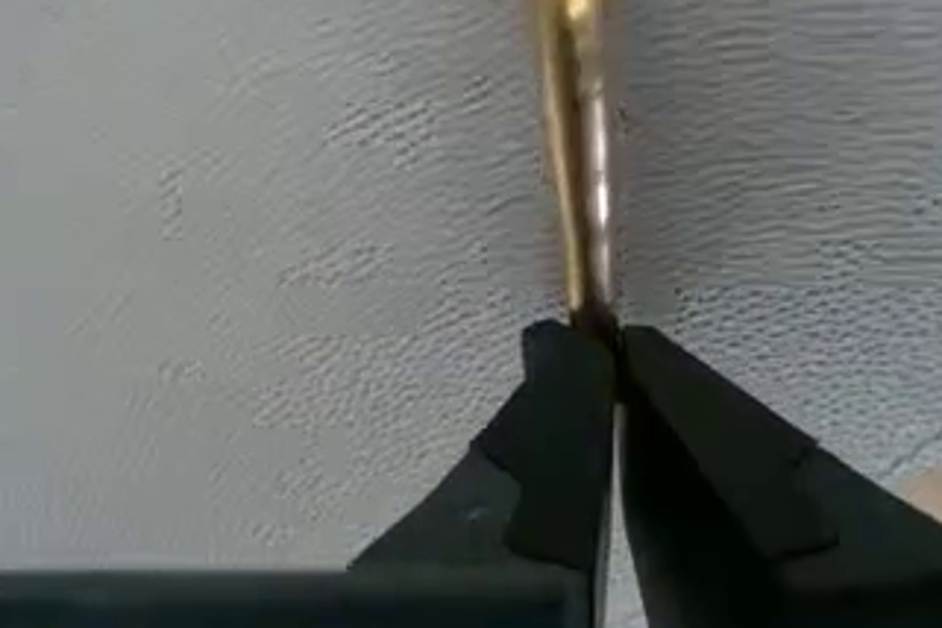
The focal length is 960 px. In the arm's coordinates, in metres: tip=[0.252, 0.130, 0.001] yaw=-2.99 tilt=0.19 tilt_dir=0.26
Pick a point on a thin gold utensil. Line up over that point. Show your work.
Thin gold utensil: at (556, 1)
Spot straight below the gripper: (630, 330)
Error right in the picture ≈ -0.010 m
Error up in the picture ≈ 0.040 m
Picture right, in the arm's axes = (cos(yaw), sin(yaw)) = (cos(-2.99), sin(-2.99)) = (-0.989, -0.151)
Picture up, in the arm's axes = (-sin(yaw), cos(yaw)) = (0.151, -0.989)
Move = error right × picture right + error up × picture up = -0.010 × (-0.989, -0.151) + 0.040 × (0.151, -0.989) = (0.016, -0.038) m
New position = tip + move = (0.252, 0.130) + (0.016, -0.038) = (0.268, 0.092) m
Length of the move = √(0.016² + (-0.038)²) = 0.041 m
Lined up before moving (within 0.02 m)? 0.041 ≥ 0.02, so no
